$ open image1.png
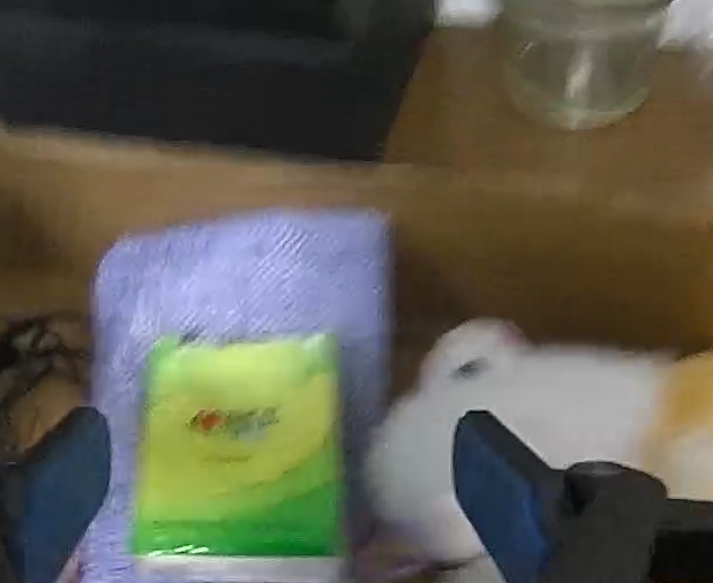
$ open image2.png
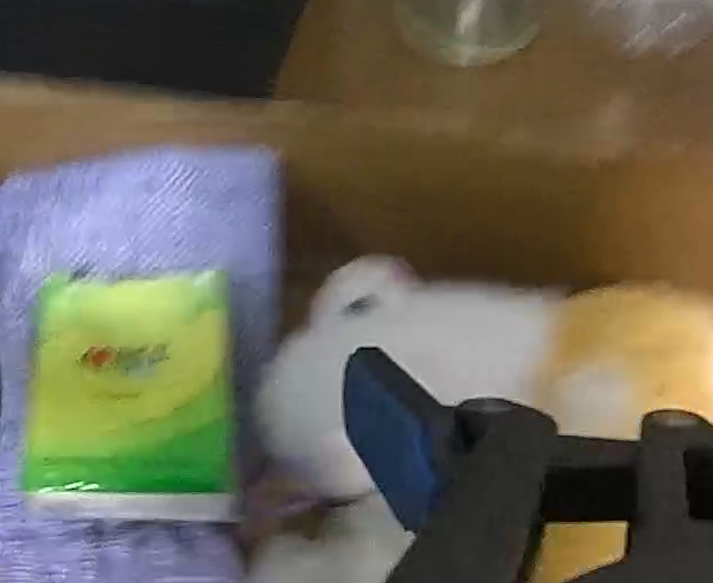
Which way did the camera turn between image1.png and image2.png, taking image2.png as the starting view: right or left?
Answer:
left
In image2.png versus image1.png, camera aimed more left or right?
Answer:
right
